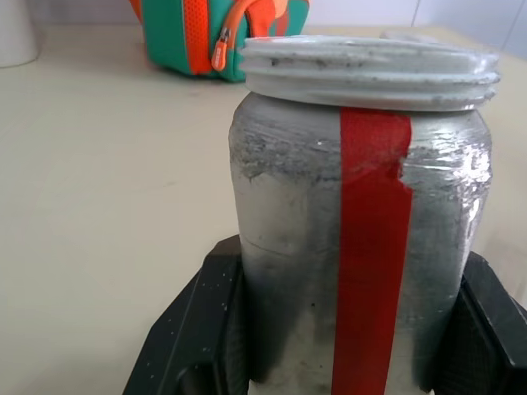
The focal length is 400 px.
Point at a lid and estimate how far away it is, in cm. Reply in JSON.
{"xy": [401, 73], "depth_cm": 5.8}
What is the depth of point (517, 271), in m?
0.228
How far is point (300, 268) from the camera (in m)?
0.063
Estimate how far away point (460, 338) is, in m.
0.068
